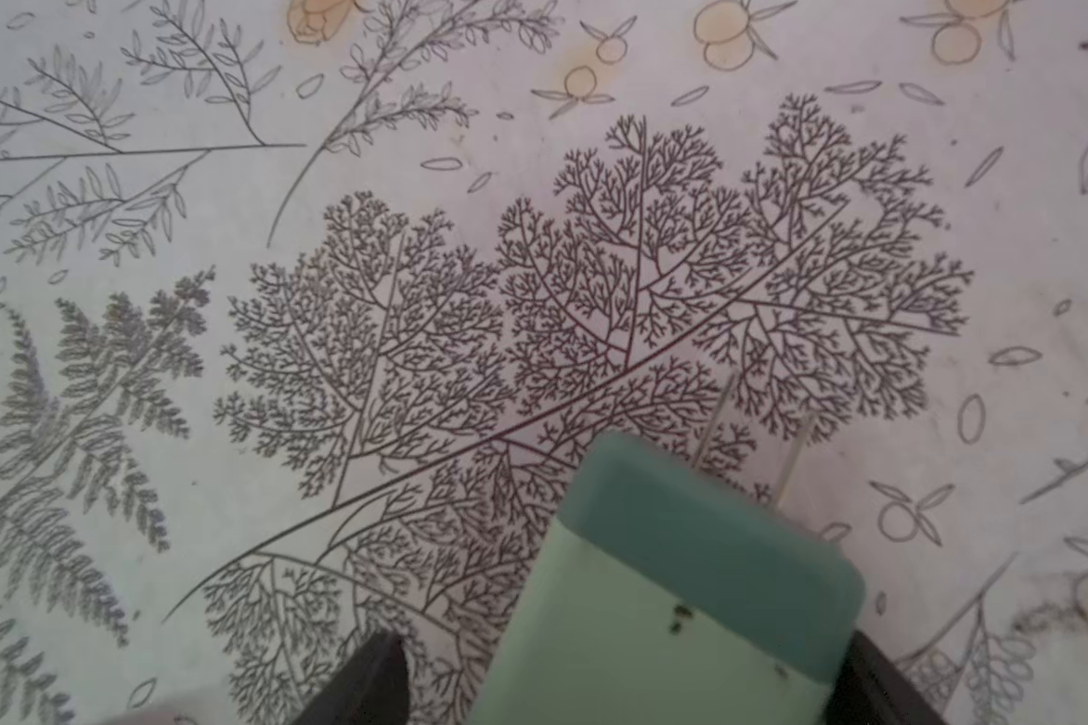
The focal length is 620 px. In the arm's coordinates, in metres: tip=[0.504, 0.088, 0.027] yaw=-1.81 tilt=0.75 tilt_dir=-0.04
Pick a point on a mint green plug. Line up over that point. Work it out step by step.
Mint green plug: pixel (661, 641)
Where the gripper would land: (620, 675)
Error right in the image: about 0.008 m
Error up in the image: about 0.006 m
Image right, in the arm's axes = (cos(yaw), sin(yaw)) = (cos(-1.81), sin(-1.81)) = (-0.237, -0.972)
Image up, in the arm's axes = (-sin(yaw), cos(yaw)) = (0.972, -0.237)
Move = error right * image right + error up * image up = 0.008 * (-0.237, -0.972) + 0.006 * (0.972, -0.237) = (0.004, -0.009) m
New position = tip + move = (0.504, 0.088) + (0.004, -0.009) = (0.508, 0.079) m
Distance to move = sqrt(0.004^2 + (-0.009)^2) = 0.010 m
Lined up to begin with (within 0.02 m)? 0.010 < 0.02, so yes
